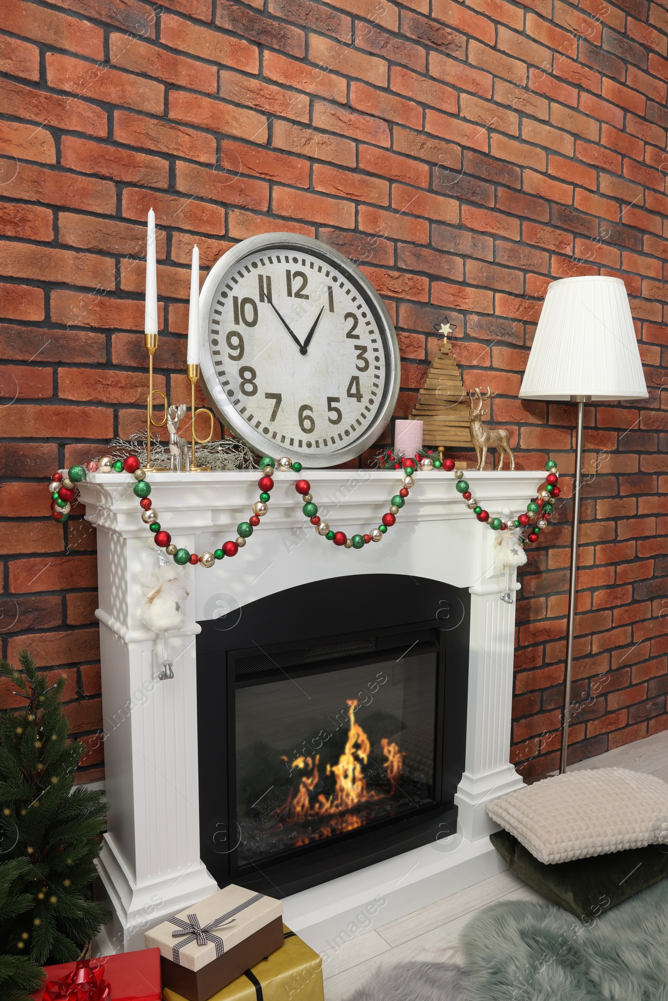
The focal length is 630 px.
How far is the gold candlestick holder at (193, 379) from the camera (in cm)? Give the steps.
Opposite edges: (198, 365), (202, 471)
True span: about 21.8 cm
Span in pixels = sqrt((202 - 198)^2 + (471 - 365)^2) = 106 px
Depth = focal length * true span / span in pixels = 630 * 21.8 / 106 = 129.6 cm
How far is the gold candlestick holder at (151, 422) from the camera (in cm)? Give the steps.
Opposite edges: (151, 333), (152, 470)
True span: about 27.3 cm
Span in pixels = sqrt((152 - 151)^2 + (470 - 333)^2) = 137 px
Depth = focal length * true span / span in pixels = 630 * 27.3 / 137 = 125.5 cm
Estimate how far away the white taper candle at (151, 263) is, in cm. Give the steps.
Opposite edges: (151, 209), (151, 334)
True span: about 24.5 cm
Span in pixels = 334 - 209 = 125 px
Depth = focal length * true span / span in pixels = 630 * 24.5 / 125 = 123.5 cm
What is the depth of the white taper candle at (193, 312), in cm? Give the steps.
Opposite edges: (194, 246), (192, 364)
True span: about 24.2 cm
Span in pixels = sqrt((194 - 192)^2 + (364 - 246)^2) = 118 px
Depth = focal length * true span / span in pixels = 630 * 24.2 / 118 = 129.2 cm
